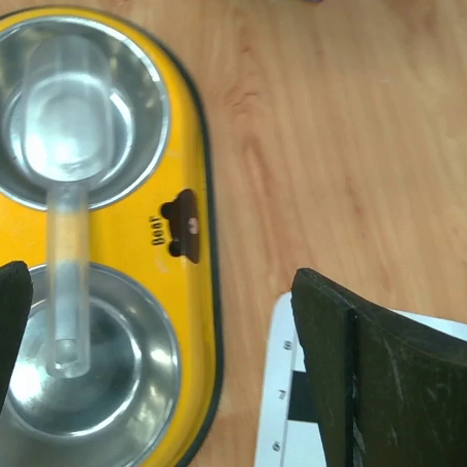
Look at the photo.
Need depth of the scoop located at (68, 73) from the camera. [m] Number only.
0.331

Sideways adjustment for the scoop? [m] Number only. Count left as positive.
0.077

